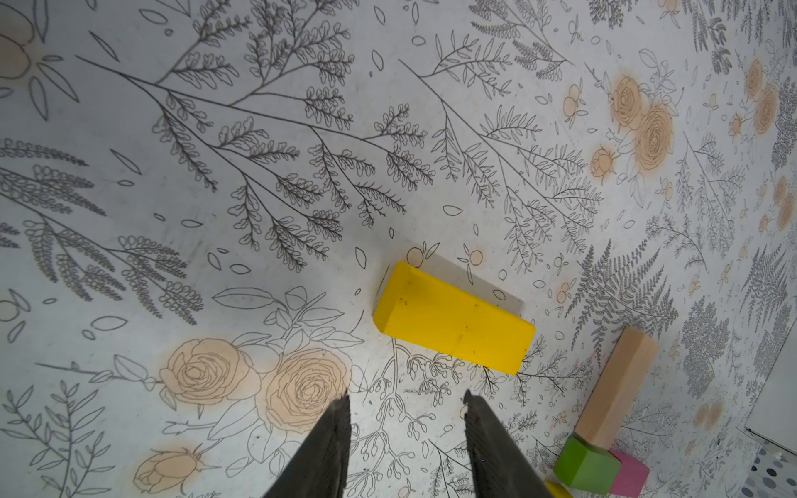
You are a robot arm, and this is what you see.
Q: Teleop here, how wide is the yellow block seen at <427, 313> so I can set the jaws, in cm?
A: About 2.9 cm.
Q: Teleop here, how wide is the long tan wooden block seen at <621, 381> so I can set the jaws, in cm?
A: About 2.9 cm.
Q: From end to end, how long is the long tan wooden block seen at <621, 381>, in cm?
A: About 8.7 cm.
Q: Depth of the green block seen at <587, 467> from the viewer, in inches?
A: About 8.3 in.
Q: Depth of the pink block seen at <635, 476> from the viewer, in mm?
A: About 249 mm.
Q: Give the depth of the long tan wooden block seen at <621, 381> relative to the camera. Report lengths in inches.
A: About 8.2 in.
